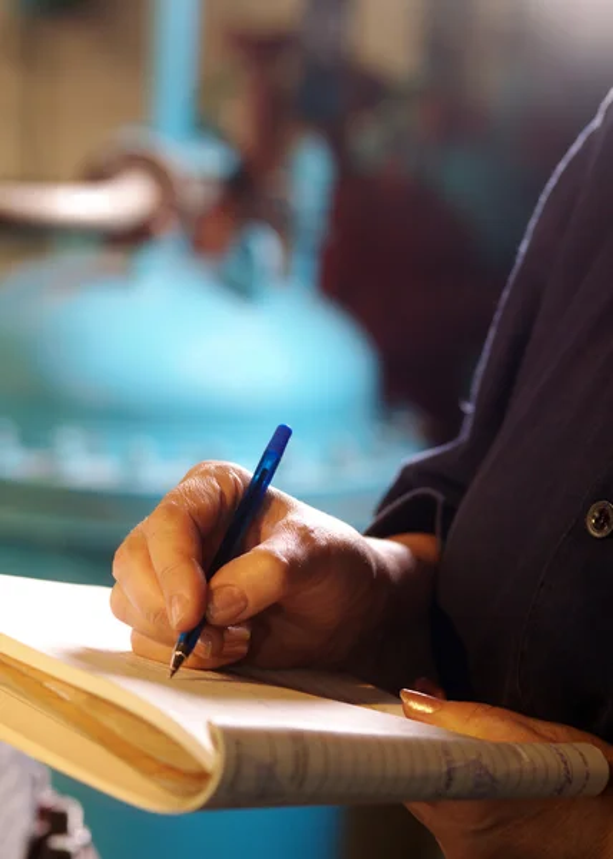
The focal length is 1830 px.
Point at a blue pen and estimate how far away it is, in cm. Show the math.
Pixel: (237, 530)
Opposite edges: (171, 676), (285, 427)
Apparent size = √((285 − 171)² + (676 − 427)²) = 274 px
True size ≈ 13.3 cm
Depth = focal length × true size / apparent size = 1830 × 13.3 / 274 = 88.8 cm
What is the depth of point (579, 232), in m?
0.995
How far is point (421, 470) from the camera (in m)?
1.073
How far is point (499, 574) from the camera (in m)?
0.959
